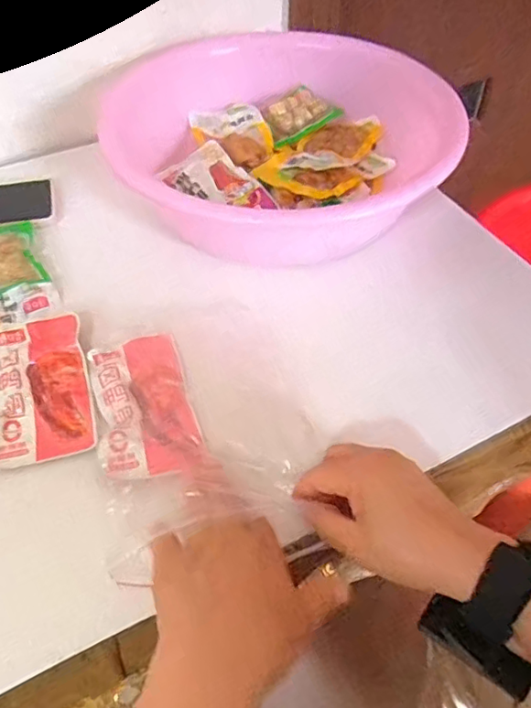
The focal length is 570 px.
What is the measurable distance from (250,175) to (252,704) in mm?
467

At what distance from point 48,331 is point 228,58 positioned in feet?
1.253

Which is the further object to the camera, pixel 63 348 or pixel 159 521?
pixel 63 348

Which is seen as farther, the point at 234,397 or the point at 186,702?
the point at 234,397

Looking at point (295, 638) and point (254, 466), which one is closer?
point (295, 638)

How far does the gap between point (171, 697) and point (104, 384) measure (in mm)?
256

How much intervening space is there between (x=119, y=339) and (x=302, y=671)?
23.07 inches

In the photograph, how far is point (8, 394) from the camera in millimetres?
457

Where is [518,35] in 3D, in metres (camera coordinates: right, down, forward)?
(0.523, -0.659, 1.167)

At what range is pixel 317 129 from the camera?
25.49 inches

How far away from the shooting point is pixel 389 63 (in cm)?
61.3

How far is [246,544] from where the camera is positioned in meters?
0.339

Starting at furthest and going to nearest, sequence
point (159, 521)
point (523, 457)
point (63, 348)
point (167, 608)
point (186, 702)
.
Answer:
point (63, 348), point (523, 457), point (159, 521), point (167, 608), point (186, 702)

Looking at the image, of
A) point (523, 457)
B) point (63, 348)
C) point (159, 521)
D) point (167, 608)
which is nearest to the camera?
point (167, 608)

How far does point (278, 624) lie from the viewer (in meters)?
0.310

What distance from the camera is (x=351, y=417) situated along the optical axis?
0.450 metres

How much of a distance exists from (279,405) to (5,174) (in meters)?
0.441

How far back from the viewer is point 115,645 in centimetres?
36.2

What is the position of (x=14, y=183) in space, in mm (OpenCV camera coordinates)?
(-281, -191, 631)

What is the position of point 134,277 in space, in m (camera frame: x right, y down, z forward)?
(-0.125, -0.073, 0.539)

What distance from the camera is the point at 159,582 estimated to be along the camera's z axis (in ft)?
1.074

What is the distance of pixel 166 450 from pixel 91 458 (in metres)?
0.056

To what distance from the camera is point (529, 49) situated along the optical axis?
118.2 centimetres
